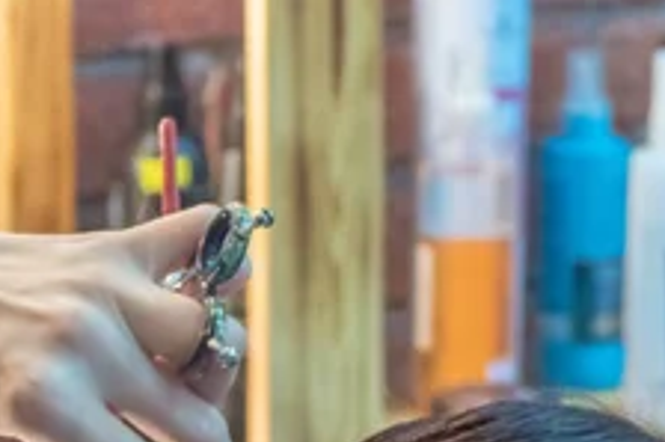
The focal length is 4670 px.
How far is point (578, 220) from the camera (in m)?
2.33
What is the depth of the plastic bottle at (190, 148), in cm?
228.0
